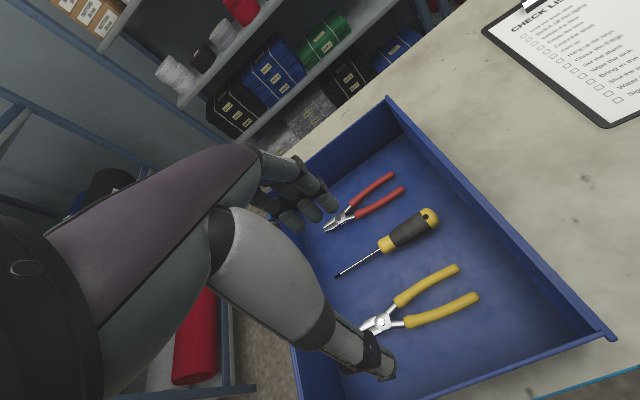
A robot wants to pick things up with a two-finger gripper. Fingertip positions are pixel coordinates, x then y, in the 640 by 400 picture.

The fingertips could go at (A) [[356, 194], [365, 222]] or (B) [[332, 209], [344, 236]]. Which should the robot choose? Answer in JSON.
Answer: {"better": "A", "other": "off_balance"}

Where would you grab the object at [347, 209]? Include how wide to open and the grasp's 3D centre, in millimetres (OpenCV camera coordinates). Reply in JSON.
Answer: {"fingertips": [[352, 193], [371, 225]], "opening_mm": 88, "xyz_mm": [79, 16, 506]}

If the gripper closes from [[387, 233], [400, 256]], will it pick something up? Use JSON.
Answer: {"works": true}

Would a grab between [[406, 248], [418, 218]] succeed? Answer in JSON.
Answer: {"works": false, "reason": "finger_hits_object"}

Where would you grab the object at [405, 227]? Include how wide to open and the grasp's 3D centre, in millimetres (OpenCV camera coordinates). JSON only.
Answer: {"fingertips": [[390, 229], [418, 251]], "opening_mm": 61, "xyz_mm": [135, 64, 425]}

